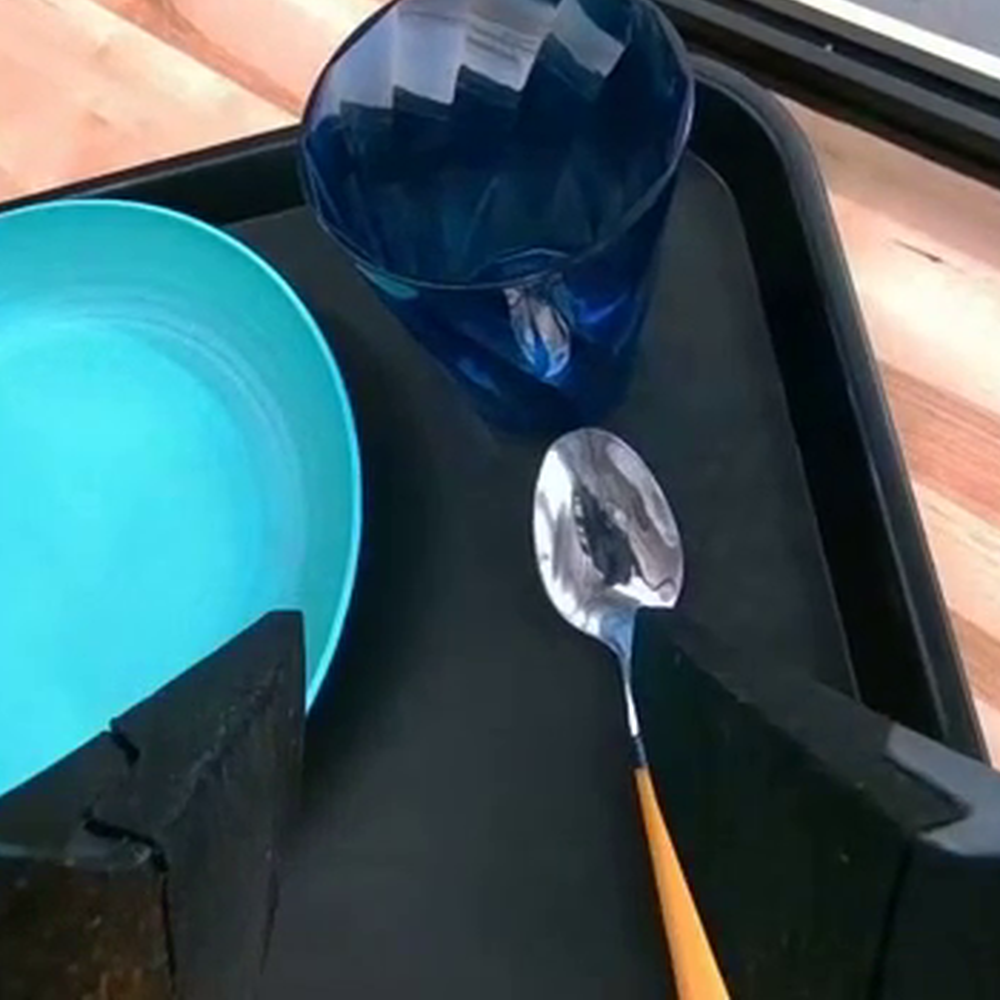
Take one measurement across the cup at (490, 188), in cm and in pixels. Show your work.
Real size ≈ 8.7 cm
Endpoints: (300, 144), (662, 228)
Size in pixels = √((662 − 300)² + (228 − 144)²) = 372 px
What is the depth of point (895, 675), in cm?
24.7
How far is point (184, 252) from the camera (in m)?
0.340
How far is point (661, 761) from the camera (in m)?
0.096
